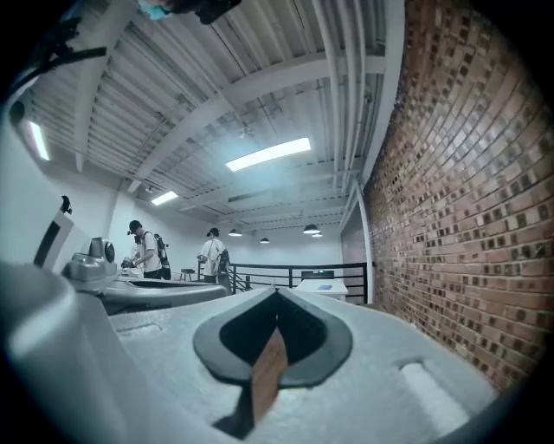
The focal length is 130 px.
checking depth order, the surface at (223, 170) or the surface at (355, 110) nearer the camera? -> the surface at (355, 110)
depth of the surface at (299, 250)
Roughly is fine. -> 22 ft
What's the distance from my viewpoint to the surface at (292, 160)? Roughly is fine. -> 8 ft
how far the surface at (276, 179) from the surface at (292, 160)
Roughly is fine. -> 2 ft
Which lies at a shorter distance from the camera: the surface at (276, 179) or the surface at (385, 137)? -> the surface at (385, 137)
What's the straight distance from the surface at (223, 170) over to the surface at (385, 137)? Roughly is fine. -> 10 ft
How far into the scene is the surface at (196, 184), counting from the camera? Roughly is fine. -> 11 ft
